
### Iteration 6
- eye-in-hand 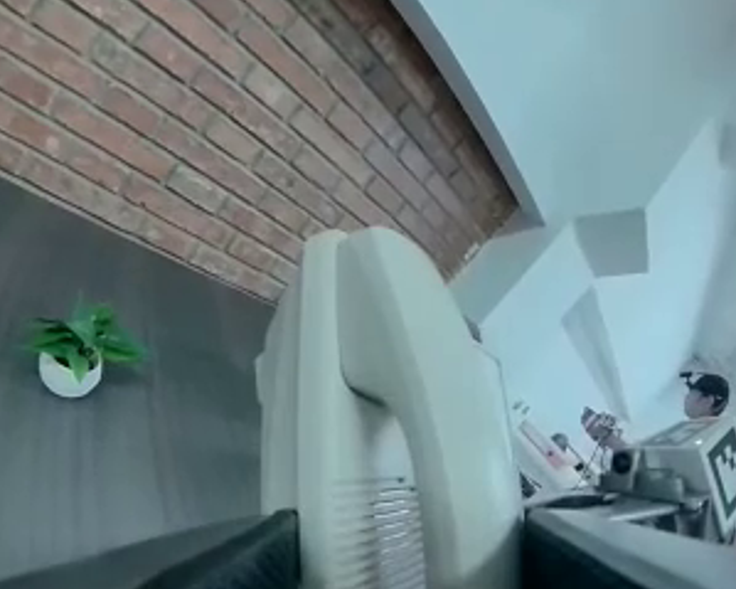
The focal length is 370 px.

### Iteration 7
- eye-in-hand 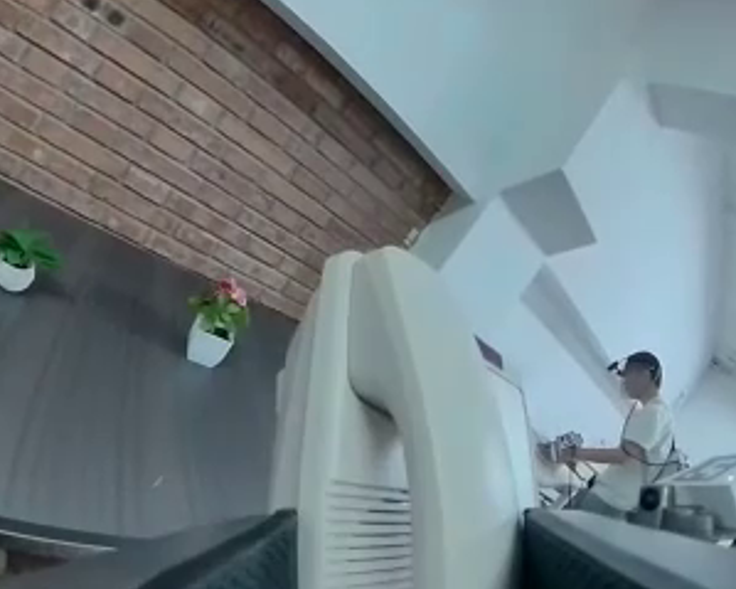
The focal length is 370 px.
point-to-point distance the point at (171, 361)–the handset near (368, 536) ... 614mm
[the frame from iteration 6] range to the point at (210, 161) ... 694mm
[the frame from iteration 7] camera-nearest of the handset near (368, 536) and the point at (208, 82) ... the handset near (368, 536)
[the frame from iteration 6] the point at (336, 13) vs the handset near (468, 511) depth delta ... 568mm
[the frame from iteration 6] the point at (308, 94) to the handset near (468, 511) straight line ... 793mm
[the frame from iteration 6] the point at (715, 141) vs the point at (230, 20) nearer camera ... the point at (230, 20)
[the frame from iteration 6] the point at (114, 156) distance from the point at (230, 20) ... 311mm
